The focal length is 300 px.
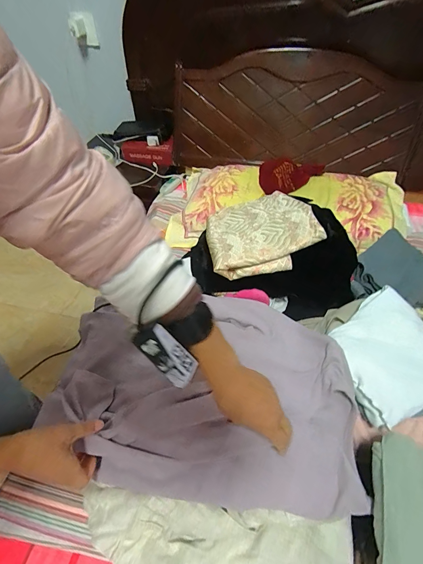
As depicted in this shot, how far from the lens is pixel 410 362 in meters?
0.500

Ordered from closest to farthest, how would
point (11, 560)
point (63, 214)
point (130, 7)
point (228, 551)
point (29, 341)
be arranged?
point (63, 214) → point (228, 551) → point (11, 560) → point (130, 7) → point (29, 341)

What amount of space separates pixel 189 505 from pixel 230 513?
0.058 m

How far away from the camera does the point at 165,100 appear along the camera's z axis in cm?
114.1

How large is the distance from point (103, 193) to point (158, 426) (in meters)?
0.342

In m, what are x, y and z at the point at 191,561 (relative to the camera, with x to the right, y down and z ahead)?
(-0.027, 0.367, 0.396)

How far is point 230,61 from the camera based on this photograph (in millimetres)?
915

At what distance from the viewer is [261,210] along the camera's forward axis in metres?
0.736

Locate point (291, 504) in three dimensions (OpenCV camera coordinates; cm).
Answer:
(11.1, 31.1, 42.1)

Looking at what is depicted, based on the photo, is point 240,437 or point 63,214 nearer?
point 63,214

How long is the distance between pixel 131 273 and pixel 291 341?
14.37 inches

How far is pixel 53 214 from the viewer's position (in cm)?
23.4

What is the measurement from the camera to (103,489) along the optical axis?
18.32 inches

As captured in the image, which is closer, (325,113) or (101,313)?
(101,313)

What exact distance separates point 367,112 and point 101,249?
3.541 ft

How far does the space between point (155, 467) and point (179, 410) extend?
0.269 ft

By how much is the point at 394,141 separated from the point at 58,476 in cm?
127.3

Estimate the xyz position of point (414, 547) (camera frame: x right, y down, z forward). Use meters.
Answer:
(0.249, 0.325, 0.369)

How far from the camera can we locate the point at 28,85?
0.202m

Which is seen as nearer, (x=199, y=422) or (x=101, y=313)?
(x=199, y=422)

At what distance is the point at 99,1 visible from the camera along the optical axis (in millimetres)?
1033

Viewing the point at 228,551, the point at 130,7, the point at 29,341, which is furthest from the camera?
the point at 29,341

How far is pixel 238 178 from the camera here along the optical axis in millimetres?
976
